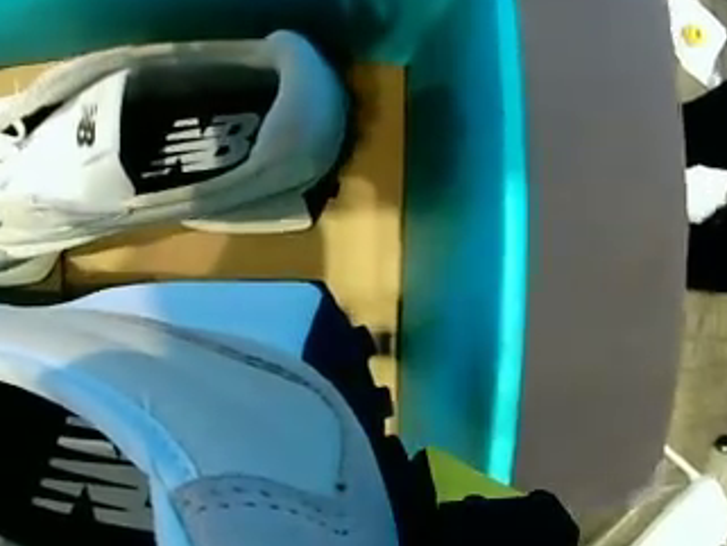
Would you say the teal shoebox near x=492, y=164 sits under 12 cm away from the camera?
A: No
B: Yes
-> A
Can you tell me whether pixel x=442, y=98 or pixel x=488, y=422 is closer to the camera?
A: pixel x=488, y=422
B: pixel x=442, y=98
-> A
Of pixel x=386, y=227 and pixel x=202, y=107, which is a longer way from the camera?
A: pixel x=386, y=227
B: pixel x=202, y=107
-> A
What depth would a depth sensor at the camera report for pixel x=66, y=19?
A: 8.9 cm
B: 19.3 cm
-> B
